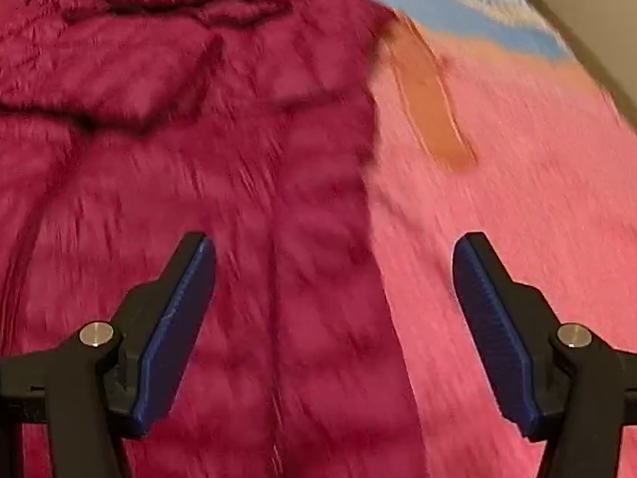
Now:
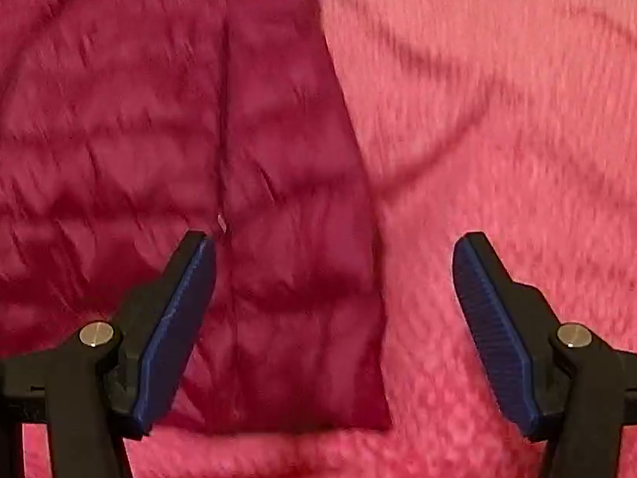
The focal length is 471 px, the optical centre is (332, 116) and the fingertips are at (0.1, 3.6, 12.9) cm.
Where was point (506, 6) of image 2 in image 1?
[551, 221]
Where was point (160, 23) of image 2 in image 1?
[195, 215]
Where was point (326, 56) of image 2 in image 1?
[383, 297]
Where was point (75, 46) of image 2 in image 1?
[98, 226]
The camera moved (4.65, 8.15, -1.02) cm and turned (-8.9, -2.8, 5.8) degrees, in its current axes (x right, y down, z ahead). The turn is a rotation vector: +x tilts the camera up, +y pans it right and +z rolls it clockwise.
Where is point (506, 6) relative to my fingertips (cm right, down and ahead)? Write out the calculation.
In image 1: (551, 221)
Lens distortion: too large to triangulate
Depth by eye: about 29.1 cm
Right of the camera: about 11.6 cm
Down from the camera: about -7.3 cm
Offset = (right, down, depth) - fingertips = (11.6, -7.3, 29.1) - (0.1, 3.6, 12.9) = (11.5, -10.9, 16.2) cm
Would the fingertips close on that exact spot? no
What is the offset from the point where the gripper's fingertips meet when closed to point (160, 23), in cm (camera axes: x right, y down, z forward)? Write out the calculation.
In image 1: (195, 215)
Lens distortion: too large to triangulate
Depth by eye: about 27.0 cm
Right of the camera: about -10.5 cm
Down from the camera: about -5.7 cm
Offset = (right, down, depth) - fingertips = (-10.5, -5.7, 27.0) - (0.1, 3.6, 12.9) = (-10.6, -9.3, 14.1) cm
Would the fingertips close on that exact spot? no
